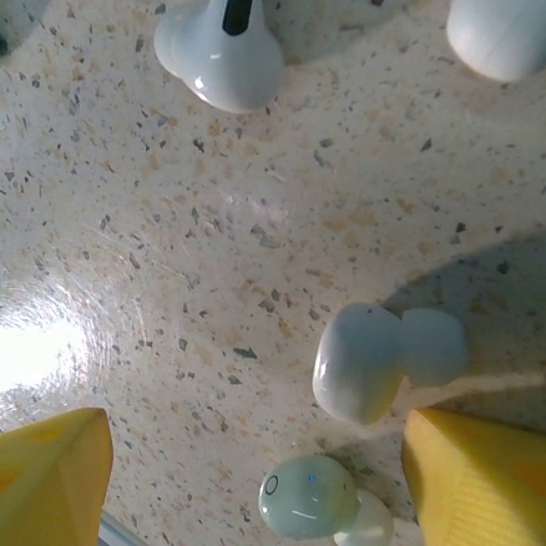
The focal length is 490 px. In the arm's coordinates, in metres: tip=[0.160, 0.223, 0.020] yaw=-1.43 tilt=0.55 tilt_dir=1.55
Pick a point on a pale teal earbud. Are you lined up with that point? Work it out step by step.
Pale teal earbud: at (312, 499)
Going straight down, the gripper lands at: (291, 394)
Offset right in the image ≈ 0.010 m
Offset up in the image ≈ -0.016 m
Image right, in the arm's axes = (cos(yaw), sin(yaw)) = (cos(-1.43), sin(-1.43)) = (0.140, -0.990)
Image up, in the arm's axes = (-sin(yaw), cos(yaw)) = (0.990, 0.140)
Move = offset right * image right + offset up * image up = 0.010 * (0.140, -0.990) + (-0.016) * (0.990, 0.140) = (-0.014, -0.012) m
New position = tip + move = (0.160, 0.223) + (-0.014, -0.012) = (0.146, 0.211) m
Length of the move = sqrt((-0.014)^2 + (-0.012)^2) = 0.018 m
Lined up (within 0.02 m)? 0.018 < 0.02, so yes
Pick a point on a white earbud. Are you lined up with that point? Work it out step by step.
White earbud: at (215, 44)
Going straight down, the gripper lands at: (291, 394)
Offset right in the image ≈ -0.004 m
Offset up in the image ≈ 0.068 m
Image right, in the arm's axes = (cos(yaw), sin(yaw)) = (cos(-1.43), sin(-1.43)) = (0.140, -0.990)
Image up, in the arm's axes = (-sin(yaw), cos(yaw)) = (0.990, 0.140)
Move = offset right * image right + offset up * image up = -0.004 * (0.140, -0.990) + 0.068 * (0.990, 0.140) = (0.067, 0.013) m
New position = tip + move = (0.160, 0.223) + (0.067, 0.013) = (0.227, 0.236) m
Length of the move = sqrt(0.067^2 + 0.013^2) = 0.068 m
Lined up (within 0.02 m)? 0.068 >= 0.02, so no
